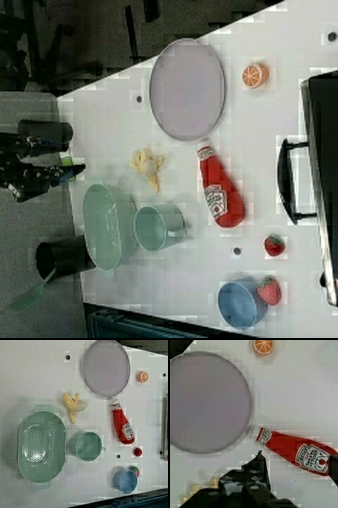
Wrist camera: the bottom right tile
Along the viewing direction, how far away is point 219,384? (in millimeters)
572 millimeters.

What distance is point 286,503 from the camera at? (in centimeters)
8.9 centimeters.

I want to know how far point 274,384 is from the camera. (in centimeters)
58.7 centimeters.

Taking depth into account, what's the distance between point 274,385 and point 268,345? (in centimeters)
9.9 centimeters.

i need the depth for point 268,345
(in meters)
0.583 meters.

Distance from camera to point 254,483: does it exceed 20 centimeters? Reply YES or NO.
NO.

